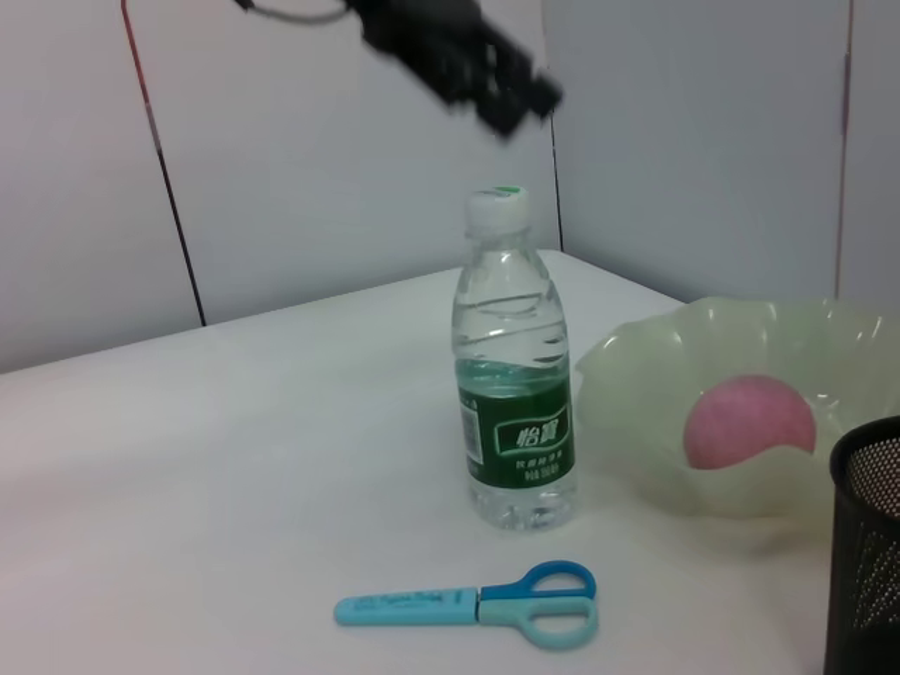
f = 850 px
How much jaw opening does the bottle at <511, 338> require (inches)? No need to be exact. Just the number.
2

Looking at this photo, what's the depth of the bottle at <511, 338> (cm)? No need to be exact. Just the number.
42

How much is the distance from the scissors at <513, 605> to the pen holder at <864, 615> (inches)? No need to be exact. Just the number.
6

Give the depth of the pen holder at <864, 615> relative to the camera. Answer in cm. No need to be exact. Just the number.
29

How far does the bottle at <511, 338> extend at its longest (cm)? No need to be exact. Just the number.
18

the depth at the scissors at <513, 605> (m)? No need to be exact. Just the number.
0.39

